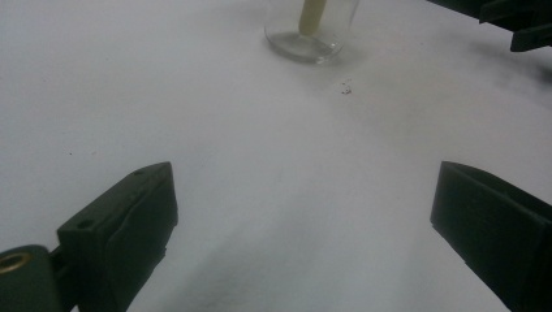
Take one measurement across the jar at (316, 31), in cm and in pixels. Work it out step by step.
Real span ≈ 8.0 cm
Opposite edges: (266, 31), (348, 31)
Apparent span = 348 − 266 = 82 px
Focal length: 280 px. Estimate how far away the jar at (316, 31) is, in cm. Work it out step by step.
Distance = focal length × real span ÷ apparent span = 280 × 8.0 ÷ 82 = 27.3 cm
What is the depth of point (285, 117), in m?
0.22
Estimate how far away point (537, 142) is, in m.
0.26
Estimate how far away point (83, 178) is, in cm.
15.4
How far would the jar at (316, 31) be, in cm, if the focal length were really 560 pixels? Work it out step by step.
Distance = focal length × real span ÷ apparent span = 560 × 8.0 ÷ 82 = 54.6 cm
